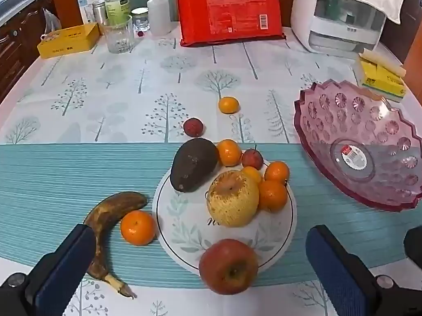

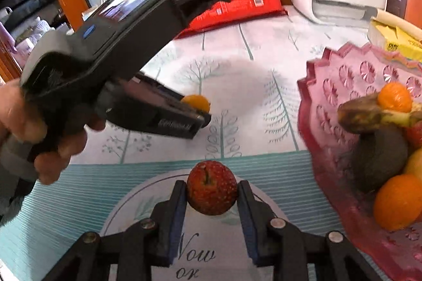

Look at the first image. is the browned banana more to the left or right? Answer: left
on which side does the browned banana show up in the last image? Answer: right
